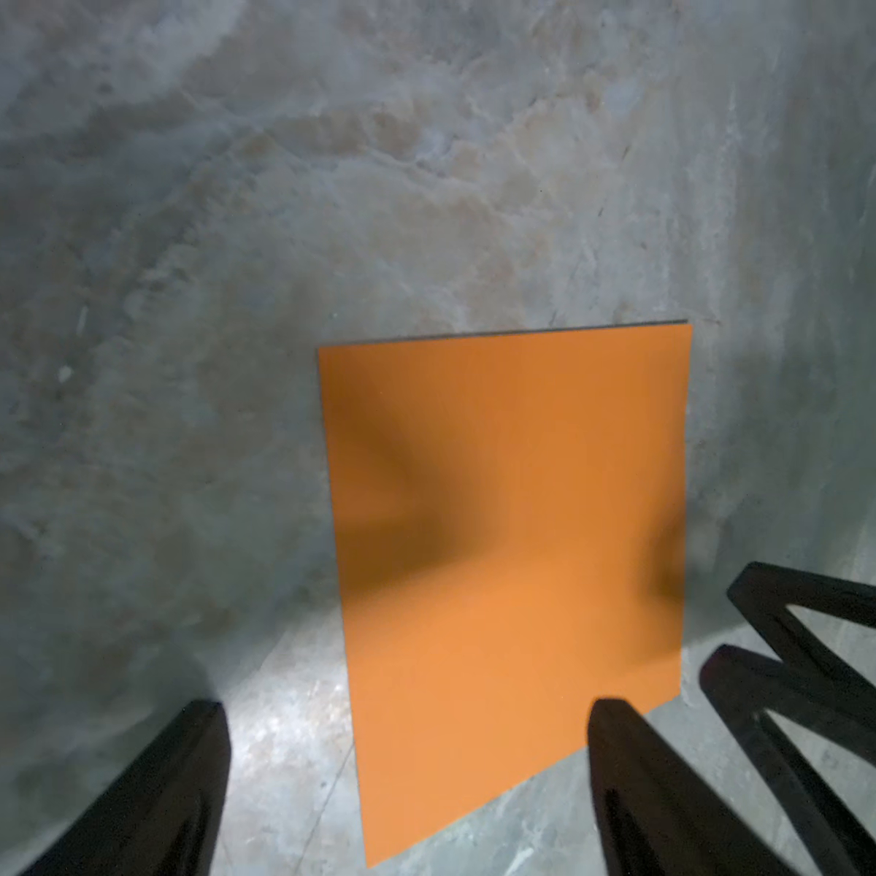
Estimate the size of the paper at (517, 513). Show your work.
Actual size ≈ 12.1 cm
Edges: (504, 334), (538, 772)
Size in the image = √((538 - 504)² + (772 - 334)²) = 439 px
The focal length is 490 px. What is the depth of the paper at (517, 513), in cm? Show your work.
Distance = focal length · actual size / size in the image = 490 · 12.1 / 439 = 13.5 cm
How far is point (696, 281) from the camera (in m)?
0.155
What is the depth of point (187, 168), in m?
0.090
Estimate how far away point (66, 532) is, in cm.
8.8
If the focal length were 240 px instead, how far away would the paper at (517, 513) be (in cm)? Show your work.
Distance = focal length · actual size / size in the image = 240 · 12.1 / 439 = 6.6 cm
